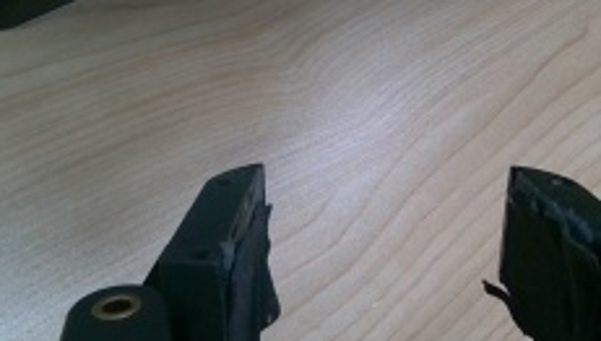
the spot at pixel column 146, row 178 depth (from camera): 0.170 metres
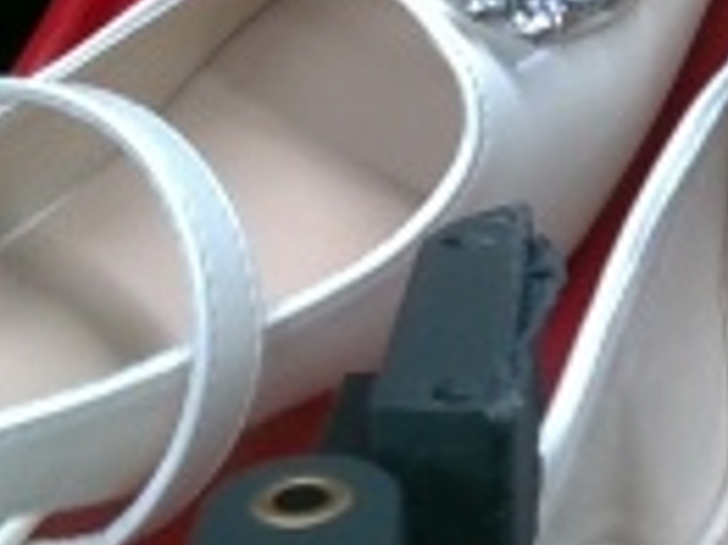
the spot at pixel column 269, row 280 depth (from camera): 0.189 metres
